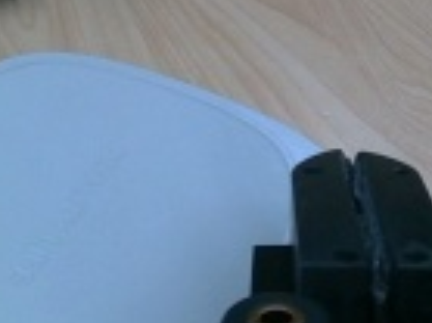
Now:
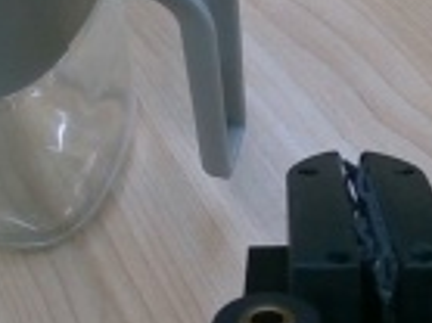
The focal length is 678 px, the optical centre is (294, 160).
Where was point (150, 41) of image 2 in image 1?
hidden
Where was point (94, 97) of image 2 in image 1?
out of view
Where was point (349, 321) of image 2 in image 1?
on the gripper
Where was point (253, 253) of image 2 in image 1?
on the gripper
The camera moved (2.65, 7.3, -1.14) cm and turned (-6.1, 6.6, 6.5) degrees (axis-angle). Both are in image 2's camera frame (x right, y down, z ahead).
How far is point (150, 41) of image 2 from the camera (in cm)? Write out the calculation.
Match in image 1: hidden, so can't triangulate
Depth ≈ 25.0 cm
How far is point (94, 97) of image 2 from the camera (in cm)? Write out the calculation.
Match in image 1: out of view, so can't triangulate
Depth ≈ 23.1 cm
